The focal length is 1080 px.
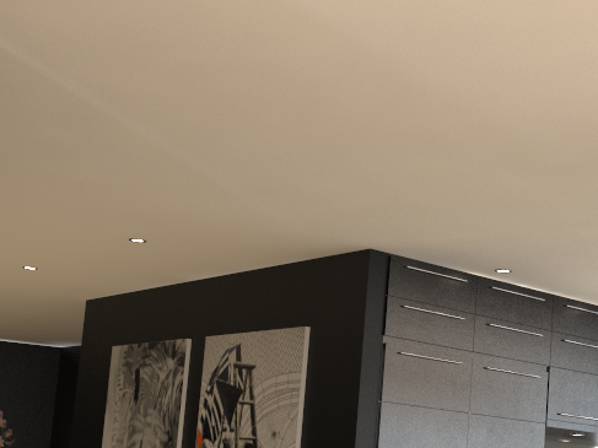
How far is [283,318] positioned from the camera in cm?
680

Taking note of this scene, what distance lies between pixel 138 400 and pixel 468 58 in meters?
5.29

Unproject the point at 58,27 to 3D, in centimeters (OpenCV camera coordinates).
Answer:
(-74, -60, 352)

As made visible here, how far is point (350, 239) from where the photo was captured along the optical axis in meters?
6.07

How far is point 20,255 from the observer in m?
7.48

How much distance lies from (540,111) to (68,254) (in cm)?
424

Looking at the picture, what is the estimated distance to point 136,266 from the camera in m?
7.50

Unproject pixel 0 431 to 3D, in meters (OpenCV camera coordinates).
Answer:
(-3.50, 2.45, 12.87)

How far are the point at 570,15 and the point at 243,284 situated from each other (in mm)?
4468

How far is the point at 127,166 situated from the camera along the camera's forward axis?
16.5ft

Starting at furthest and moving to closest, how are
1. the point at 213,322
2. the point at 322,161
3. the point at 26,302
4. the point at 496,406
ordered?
the point at 26,302, the point at 213,322, the point at 496,406, the point at 322,161

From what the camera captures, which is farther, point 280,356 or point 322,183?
point 280,356

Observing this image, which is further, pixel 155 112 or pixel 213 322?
pixel 213 322

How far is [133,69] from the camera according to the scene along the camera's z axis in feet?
12.5

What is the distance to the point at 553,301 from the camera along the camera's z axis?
7078mm

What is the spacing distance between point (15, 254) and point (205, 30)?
4.41 meters

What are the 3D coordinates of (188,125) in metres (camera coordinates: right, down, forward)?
(-0.43, -0.38, 4.35)

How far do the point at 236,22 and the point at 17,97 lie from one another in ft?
4.08

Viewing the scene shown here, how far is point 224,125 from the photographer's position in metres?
4.31

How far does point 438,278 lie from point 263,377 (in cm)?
128

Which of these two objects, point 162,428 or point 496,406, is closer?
point 496,406

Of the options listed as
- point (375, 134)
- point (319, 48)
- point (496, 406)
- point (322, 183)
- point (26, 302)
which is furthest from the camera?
point (26, 302)

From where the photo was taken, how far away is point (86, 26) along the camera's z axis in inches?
137
